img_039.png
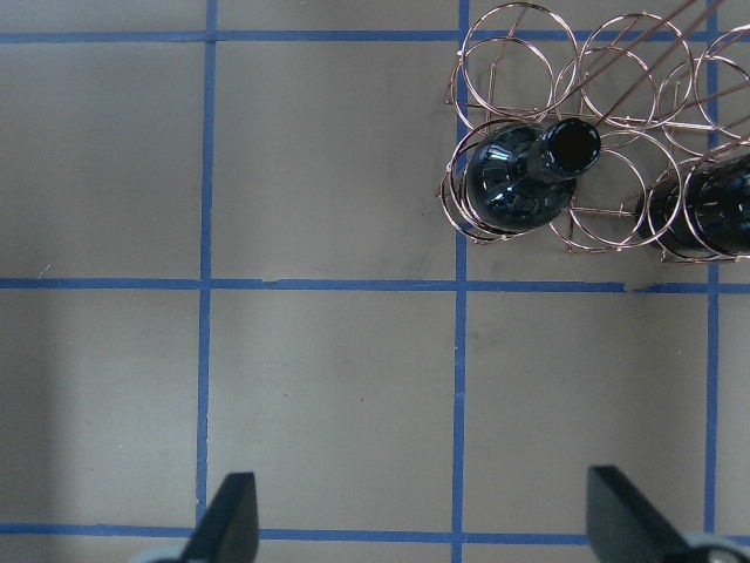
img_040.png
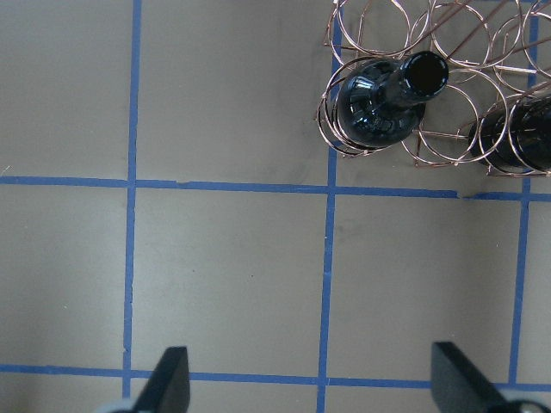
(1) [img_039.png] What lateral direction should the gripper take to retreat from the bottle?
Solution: left
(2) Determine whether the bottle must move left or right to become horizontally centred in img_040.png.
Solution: left
